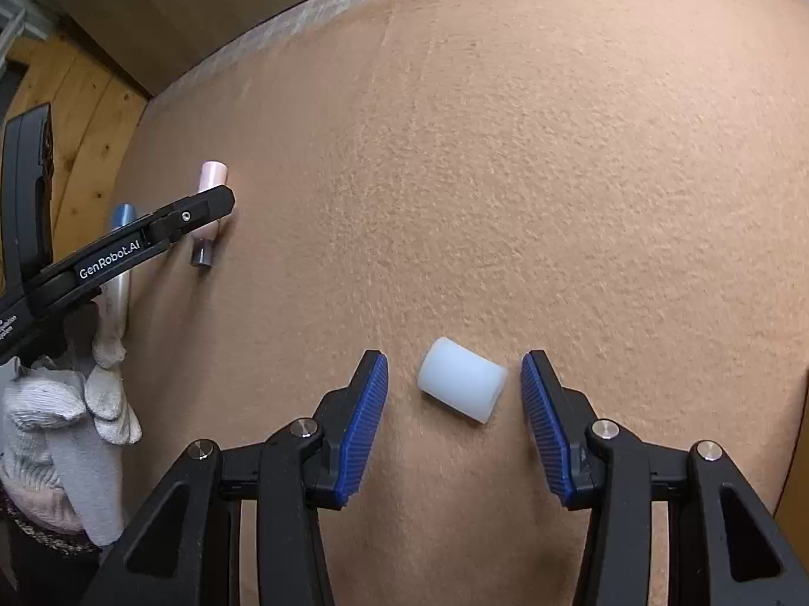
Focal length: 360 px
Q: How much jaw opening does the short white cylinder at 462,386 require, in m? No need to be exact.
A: 0.03 meters
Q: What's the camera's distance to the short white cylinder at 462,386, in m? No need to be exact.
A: 0.12 meters
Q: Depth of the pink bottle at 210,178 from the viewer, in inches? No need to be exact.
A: 8 inches
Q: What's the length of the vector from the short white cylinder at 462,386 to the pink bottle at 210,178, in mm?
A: 210 millimeters
